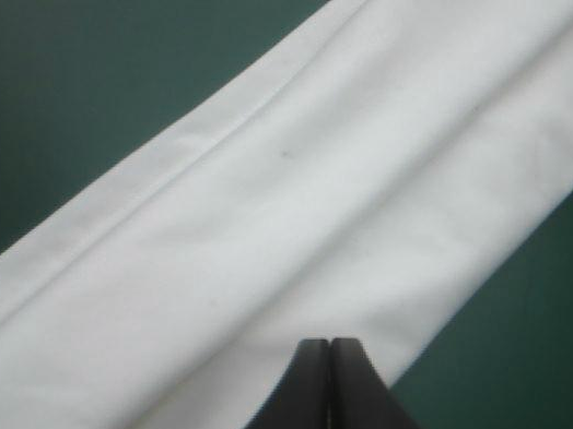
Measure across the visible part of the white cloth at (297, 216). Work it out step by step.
True span ≈ 13.4 cm
Opposite edges: (208, 99), (410, 362)
Span in the image = √((410 − 208)² + (362 − 99)²) = 332 px
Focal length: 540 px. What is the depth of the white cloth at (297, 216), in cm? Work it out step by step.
Distance from the camera = focal length × true span ÷ span in the image = 540 × 13.4 ÷ 332 = 21.8 cm
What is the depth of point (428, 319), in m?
0.220
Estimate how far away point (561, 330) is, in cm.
22.8
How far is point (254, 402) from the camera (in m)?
0.203
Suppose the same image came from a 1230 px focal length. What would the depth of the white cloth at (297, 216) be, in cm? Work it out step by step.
Distance from the camera = focal length × true span ÷ span in the image = 1230 × 13.4 ÷ 332 = 49.6 cm
